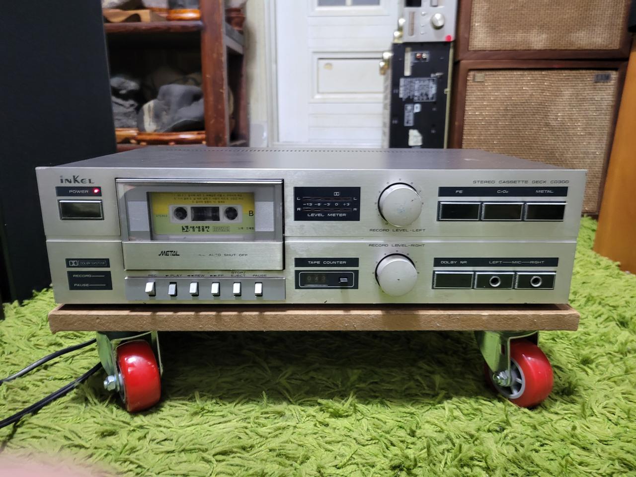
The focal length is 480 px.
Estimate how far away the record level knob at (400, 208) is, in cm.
38.2
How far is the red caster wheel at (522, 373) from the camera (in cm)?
45.2
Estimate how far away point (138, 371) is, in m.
0.427
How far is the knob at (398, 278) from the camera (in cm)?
39.6
